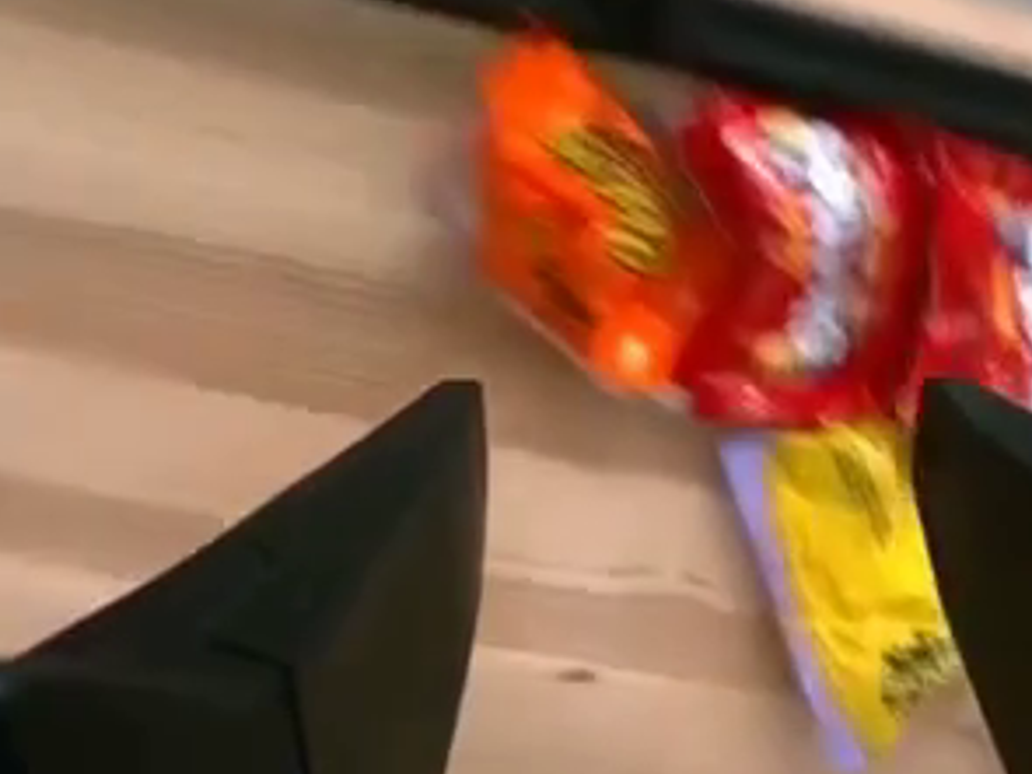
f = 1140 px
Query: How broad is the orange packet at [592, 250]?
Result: 6.5 centimeters or so.
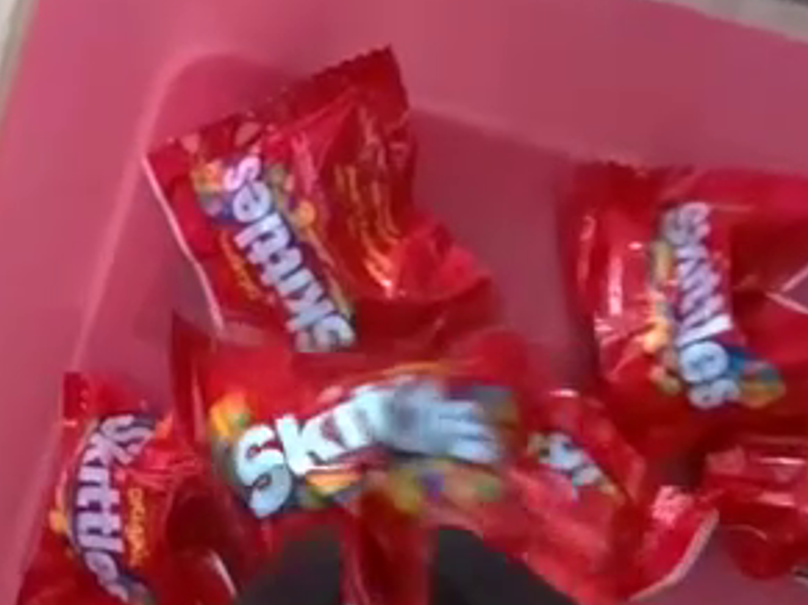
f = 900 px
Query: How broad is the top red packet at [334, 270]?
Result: 5.7 centimeters or so.
